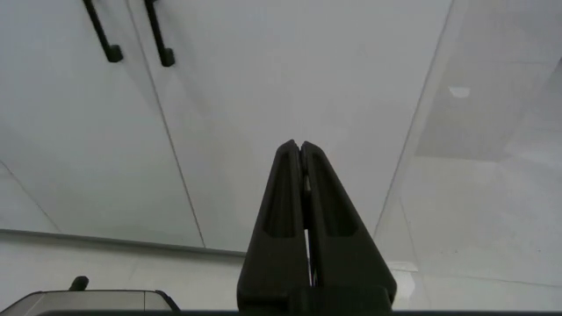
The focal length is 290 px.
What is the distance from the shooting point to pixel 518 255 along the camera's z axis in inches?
30.99

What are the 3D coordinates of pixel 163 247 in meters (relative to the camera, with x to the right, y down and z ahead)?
(-0.325, 0.245, 0.807)

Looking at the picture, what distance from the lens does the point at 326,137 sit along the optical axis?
45.9cm

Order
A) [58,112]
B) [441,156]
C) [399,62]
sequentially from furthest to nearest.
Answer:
[441,156], [58,112], [399,62]

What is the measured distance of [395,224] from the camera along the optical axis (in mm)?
859

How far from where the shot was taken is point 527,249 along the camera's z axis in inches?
31.45

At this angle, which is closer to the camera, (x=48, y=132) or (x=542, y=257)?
(x=48, y=132)

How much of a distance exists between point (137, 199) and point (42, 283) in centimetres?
40.7

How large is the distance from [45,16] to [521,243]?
118.6cm

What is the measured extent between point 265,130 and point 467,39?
86.2 centimetres

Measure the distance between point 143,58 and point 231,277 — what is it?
575 mm

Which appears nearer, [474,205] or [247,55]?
[247,55]

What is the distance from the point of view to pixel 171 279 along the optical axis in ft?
2.467

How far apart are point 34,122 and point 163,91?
280 millimetres

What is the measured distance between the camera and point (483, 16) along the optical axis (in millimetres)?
882

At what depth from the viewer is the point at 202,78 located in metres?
0.418

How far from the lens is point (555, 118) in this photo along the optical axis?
1.173 metres

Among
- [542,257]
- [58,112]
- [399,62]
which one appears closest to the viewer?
[399,62]

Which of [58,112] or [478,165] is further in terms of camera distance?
[478,165]

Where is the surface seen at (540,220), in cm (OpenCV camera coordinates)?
(79.6, 18.2, 85.6)

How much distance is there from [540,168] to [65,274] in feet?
5.023

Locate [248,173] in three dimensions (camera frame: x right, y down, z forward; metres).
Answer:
(-0.057, 0.024, 0.533)

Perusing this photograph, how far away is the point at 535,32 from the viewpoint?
886 mm
